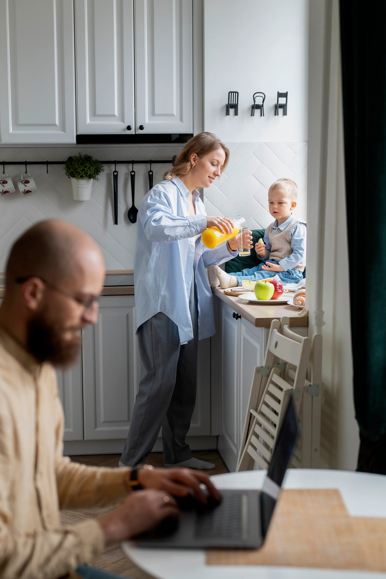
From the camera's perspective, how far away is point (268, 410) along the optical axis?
184 centimetres

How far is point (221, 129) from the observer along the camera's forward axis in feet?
9.92

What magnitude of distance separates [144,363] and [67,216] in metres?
1.29

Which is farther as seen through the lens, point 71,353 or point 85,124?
point 85,124

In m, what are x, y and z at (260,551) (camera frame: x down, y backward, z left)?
(0.40, -0.81, -0.10)

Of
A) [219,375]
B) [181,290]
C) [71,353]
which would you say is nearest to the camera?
[71,353]

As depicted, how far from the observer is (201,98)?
3.00 m

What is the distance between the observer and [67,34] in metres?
2.92

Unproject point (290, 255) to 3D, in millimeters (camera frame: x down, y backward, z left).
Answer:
(-181, -2816, -514)

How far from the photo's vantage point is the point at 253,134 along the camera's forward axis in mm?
3059

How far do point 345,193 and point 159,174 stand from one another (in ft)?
6.66

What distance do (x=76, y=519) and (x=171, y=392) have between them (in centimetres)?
67

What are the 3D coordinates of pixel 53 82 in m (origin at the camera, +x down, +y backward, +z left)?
(-1.15, -2.95, 0.77)

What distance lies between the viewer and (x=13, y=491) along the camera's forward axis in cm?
80

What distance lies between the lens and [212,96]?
2.99 meters

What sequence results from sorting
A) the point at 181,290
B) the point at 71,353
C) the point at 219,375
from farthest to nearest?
the point at 219,375, the point at 181,290, the point at 71,353

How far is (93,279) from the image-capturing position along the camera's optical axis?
2.78 feet

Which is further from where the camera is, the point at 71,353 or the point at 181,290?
the point at 181,290

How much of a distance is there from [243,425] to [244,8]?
2.23 meters

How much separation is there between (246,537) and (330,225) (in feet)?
3.76

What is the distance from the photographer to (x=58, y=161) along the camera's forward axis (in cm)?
326

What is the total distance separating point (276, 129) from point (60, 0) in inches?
54.3

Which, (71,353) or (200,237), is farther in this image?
(200,237)
